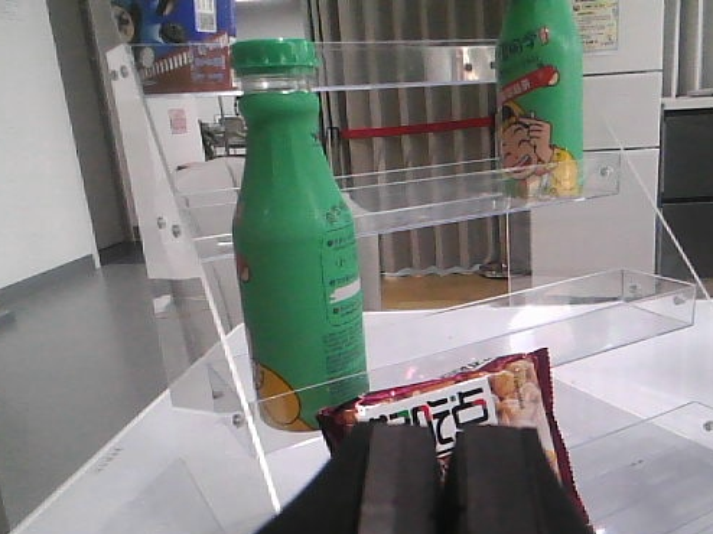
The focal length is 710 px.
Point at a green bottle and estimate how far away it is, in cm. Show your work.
Pixel: (295, 246)
Opposite edges: (234, 240), (352, 226)
Apparent size = √((352 - 234)² + (240 - 226)²) = 119 px
True size ≈ 6.1 cm
Depth = focal length · true size / apparent size = 710 · 6.1 / 119 = 36.4 cm
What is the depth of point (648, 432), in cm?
59.0
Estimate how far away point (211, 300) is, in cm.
38.7
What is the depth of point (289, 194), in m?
0.362
